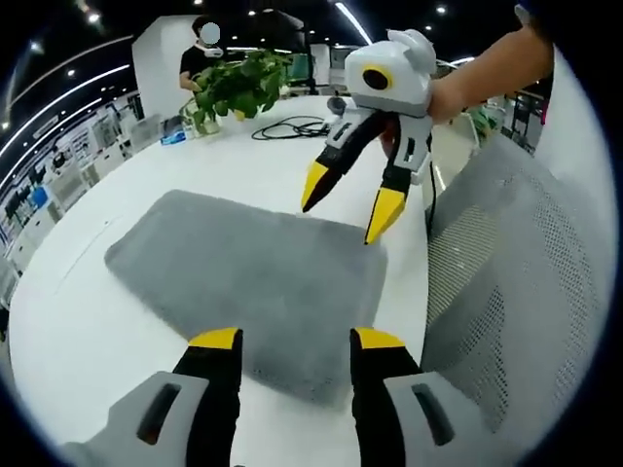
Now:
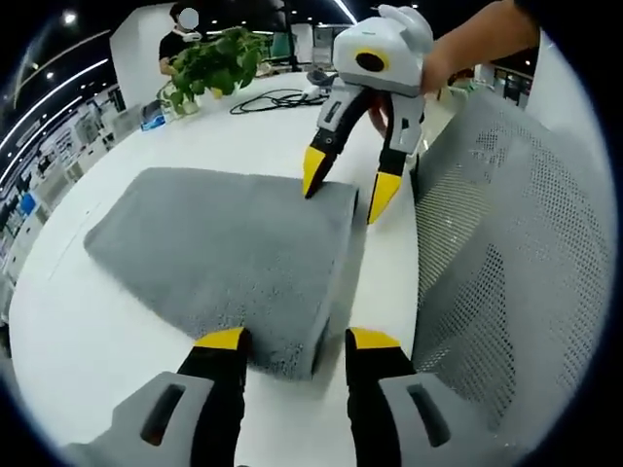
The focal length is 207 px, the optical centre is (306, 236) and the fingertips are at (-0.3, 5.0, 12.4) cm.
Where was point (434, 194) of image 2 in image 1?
[447, 234]
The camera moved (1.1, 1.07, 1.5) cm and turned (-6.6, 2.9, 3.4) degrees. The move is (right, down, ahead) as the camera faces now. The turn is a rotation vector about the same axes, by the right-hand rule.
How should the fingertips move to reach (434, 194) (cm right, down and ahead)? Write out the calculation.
In image 1: (447, 234)
Lens distortion: too large to triangulate
Estimated depth ≈ 19.1 cm
Right of the camera ≈ 14.0 cm
Down from the camera ≈ -4.7 cm
Offset = (right, down, depth) - fingertips = (14.0, -4.7, 19.1) - (-0.3, 5.0, 12.4) = (14.3, -9.7, 6.7) cm
Between the fingers? no
